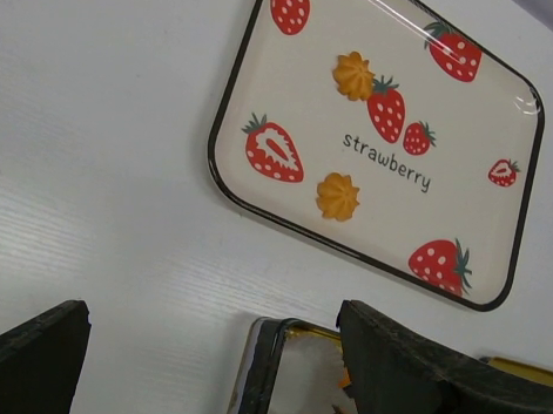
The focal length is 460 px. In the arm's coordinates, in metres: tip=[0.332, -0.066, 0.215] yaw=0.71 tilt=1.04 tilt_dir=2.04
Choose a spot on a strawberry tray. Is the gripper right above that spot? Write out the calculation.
Strawberry tray: pixel (372, 131)
Where the gripper would land: (117, 308)
Error right in the image ≈ 0.229 m
Error up in the image ≈ 0.164 m
Image right, in the arm's axes = (cos(yaw), sin(yaw)) = (cos(0.71), sin(0.71)) = (0.758, 0.652)
Image up, in the arm's axes = (-sin(yaw), cos(yaw)) = (-0.652, 0.758)
Move = error right × image right + error up × image up = 0.229 × (0.758, 0.652) + 0.164 × (-0.652, 0.758) = (0.067, 0.274) m
Goal = tip + move = (0.332, -0.066) + (0.067, 0.274) = (0.399, 0.208) m
Distance to move = √(0.067² + 0.274²) = 0.282 m
Lined up (within 0.02 m)? 0.282 ≥ 0.02, so no
